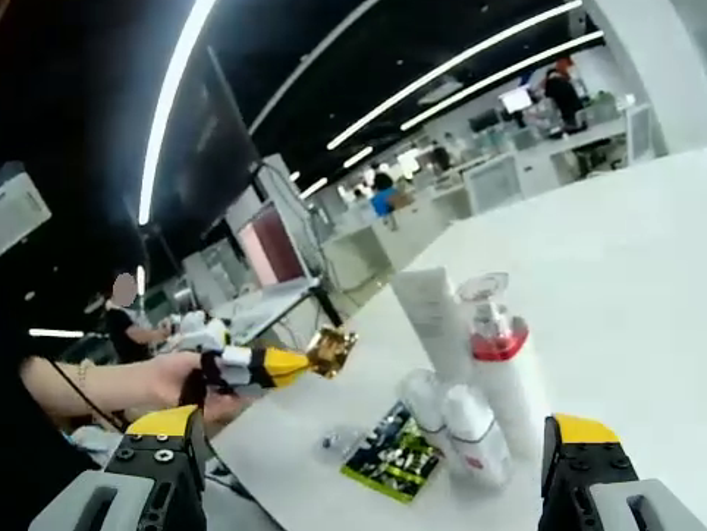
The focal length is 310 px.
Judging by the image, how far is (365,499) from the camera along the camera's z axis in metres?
0.250

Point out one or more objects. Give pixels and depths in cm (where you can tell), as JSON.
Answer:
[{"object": "tall white tube", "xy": [430, 319], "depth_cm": 22.7}, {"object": "flat green packet", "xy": [392, 453], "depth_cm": 29.6}, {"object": "smooth white table", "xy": [668, 289]}]

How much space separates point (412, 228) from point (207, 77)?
2.582 meters

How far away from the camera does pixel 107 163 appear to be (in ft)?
7.924

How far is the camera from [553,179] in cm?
200.6

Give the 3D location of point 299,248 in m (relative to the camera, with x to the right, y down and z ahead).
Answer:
(-0.137, -0.043, 0.790)

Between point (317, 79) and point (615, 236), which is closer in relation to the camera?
point (615, 236)

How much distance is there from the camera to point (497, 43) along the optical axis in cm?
369.7

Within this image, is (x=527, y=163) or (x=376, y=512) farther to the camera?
(x=527, y=163)

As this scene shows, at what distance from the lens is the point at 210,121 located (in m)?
0.667

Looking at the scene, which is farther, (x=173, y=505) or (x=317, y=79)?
(x=317, y=79)

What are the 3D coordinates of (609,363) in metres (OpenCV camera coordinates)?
(0.266, 0.100, 0.229)

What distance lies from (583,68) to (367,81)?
369.7 cm

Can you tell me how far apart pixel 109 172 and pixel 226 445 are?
138.84 inches

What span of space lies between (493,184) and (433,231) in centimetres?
110.4

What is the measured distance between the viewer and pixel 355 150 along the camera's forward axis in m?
5.198

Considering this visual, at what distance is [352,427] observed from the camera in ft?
1.251

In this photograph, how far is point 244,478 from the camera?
0.363 m
